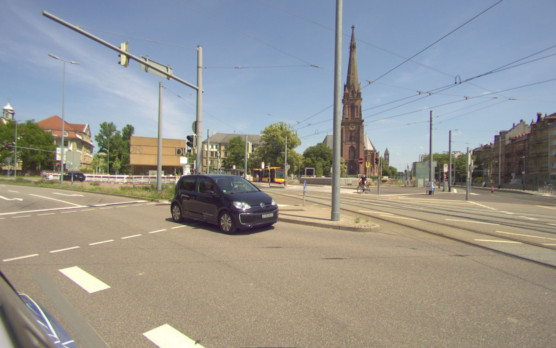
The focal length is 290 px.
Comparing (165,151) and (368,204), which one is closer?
(368,204)

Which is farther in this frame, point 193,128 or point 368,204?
point 368,204

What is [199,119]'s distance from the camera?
13435 millimetres

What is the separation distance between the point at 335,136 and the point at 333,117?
0.54 meters

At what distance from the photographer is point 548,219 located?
10100 millimetres

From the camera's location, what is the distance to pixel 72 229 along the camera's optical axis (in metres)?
7.74

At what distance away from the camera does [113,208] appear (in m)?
12.1

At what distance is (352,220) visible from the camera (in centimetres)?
834

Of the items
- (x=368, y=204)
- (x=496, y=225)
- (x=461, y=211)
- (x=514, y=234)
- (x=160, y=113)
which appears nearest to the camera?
(x=514, y=234)

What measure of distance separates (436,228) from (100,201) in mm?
15112

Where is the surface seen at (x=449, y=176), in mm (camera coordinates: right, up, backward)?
(21366, -439, -35175)

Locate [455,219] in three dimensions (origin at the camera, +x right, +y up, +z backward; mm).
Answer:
(5969, -1496, -9479)

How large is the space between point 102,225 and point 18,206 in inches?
309

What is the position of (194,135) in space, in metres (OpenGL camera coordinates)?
(-3.67, 1.69, -13.42)

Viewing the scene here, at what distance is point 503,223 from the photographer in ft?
29.4

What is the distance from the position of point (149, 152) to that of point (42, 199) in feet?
117

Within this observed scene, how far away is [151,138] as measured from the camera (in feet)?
166

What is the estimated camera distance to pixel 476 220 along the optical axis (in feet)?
31.9

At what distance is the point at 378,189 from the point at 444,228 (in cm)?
1719

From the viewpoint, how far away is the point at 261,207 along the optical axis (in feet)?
25.9

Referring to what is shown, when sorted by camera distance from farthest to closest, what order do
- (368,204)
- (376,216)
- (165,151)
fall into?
(165,151) > (368,204) > (376,216)

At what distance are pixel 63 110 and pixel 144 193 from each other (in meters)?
17.6

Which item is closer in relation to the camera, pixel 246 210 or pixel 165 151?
pixel 246 210
